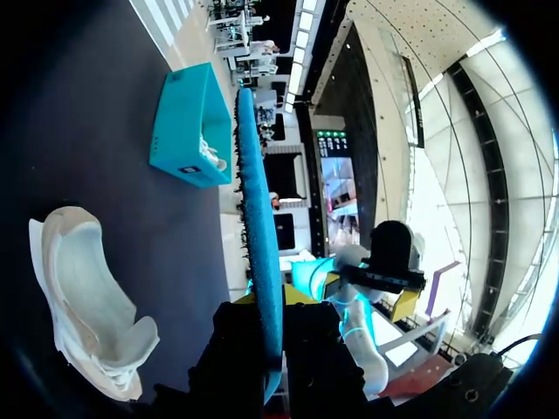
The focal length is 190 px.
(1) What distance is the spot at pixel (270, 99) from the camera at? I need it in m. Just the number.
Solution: 6.65
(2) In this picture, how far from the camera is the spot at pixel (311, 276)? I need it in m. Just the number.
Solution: 1.51
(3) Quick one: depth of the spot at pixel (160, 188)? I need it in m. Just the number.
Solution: 0.41
